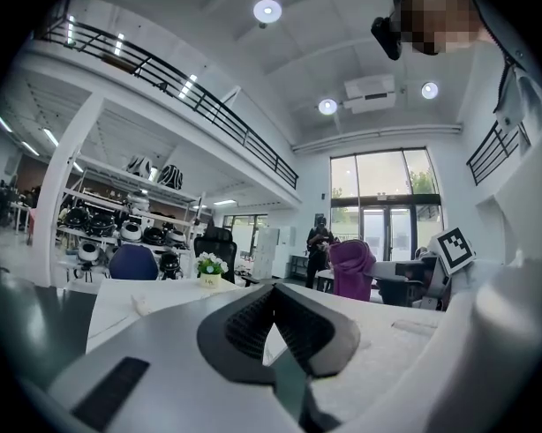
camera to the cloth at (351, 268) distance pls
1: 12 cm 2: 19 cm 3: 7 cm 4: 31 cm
2
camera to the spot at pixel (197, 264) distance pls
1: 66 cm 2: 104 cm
1
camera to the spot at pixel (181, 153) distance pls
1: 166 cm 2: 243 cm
2
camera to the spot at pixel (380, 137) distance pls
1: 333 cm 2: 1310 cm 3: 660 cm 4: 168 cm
1
